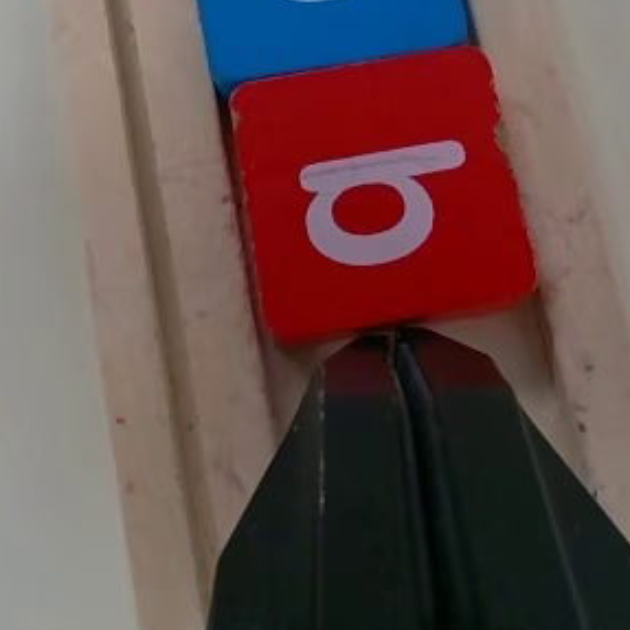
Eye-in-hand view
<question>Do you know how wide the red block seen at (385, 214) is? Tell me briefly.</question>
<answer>My estimate is 29 millimetres.</answer>
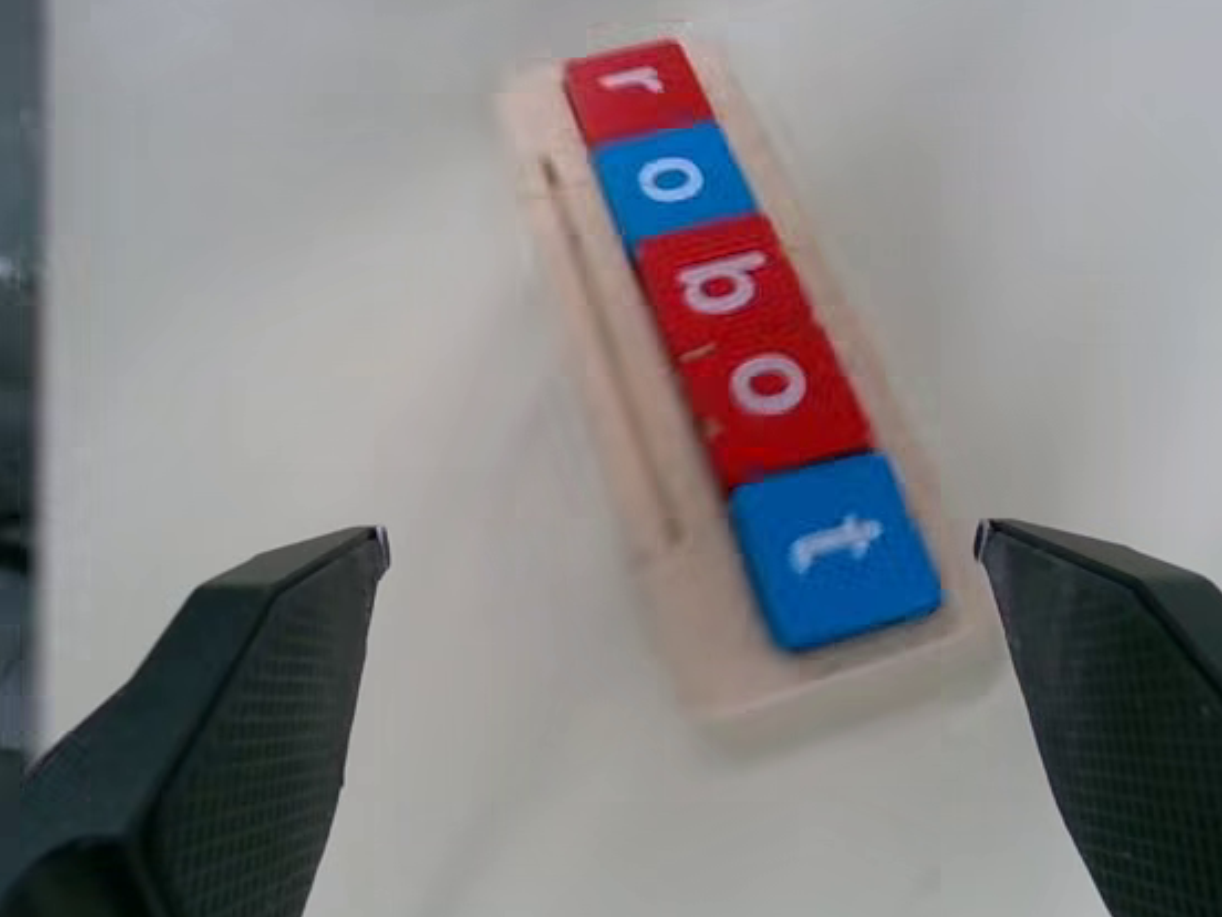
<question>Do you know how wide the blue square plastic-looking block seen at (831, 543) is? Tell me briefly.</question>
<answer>My estimate is 26 millimetres.</answer>
